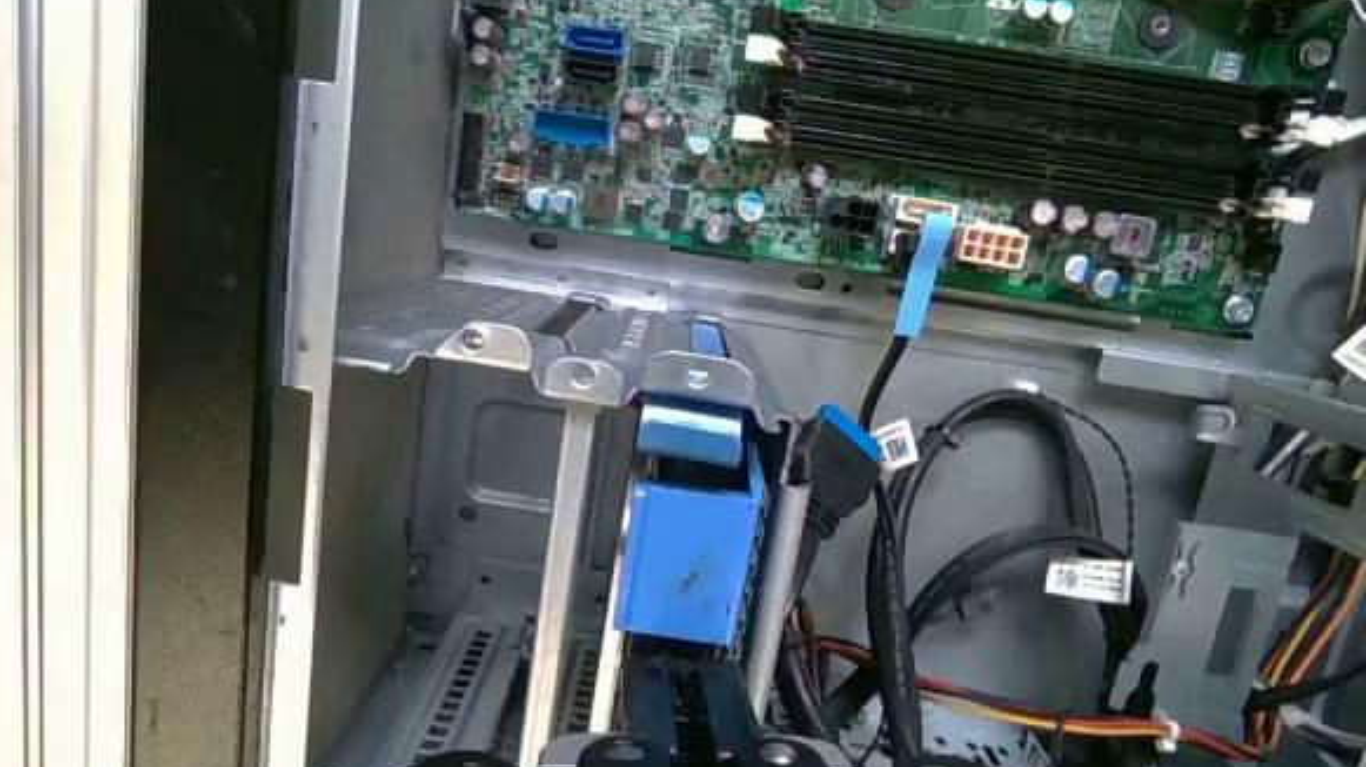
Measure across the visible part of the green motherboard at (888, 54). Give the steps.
True span: about 23.5 cm
Opposite edges: (467, 0), (1316, 110)
Span in the image = sqrt((1316 - 467)^2 + (110 - 0)^2) = 856 px
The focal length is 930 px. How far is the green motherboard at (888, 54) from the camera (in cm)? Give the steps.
Depth = focal length * true span / span in the image = 930 * 23.5 / 856 = 25.5 cm
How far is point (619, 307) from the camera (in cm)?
28.4
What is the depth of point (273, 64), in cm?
12.8
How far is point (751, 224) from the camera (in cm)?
28.0
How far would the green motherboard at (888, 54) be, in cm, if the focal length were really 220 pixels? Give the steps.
Depth = focal length * true span / span in the image = 220 * 23.5 / 856 = 6.0 cm
